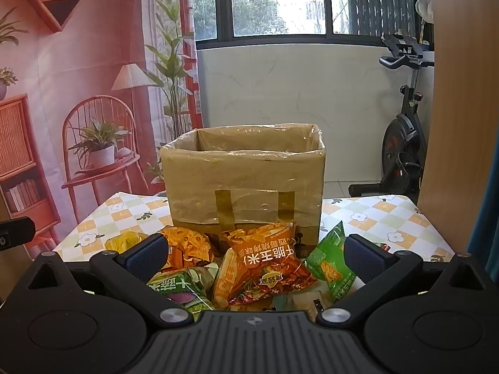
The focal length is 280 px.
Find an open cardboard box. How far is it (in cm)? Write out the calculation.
Pixel: (246, 181)
Endpoints: (163, 175), (322, 189)
Size in pixels = √((322 - 163)² + (189 - 175)²) = 160 px
Real size ≈ 29.1 cm
Distance from the camera = focal length × real size / size in pixels = 280 × 29.1 / 160 = 50.9 cm
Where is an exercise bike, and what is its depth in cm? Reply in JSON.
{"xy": [403, 130], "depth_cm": 140.9}
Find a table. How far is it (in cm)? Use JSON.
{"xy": [386, 219], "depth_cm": 63.5}
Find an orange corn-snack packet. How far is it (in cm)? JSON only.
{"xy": [268, 267], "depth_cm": 38.1}
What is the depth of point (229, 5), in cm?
174.2
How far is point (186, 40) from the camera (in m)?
1.489
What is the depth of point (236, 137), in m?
0.658
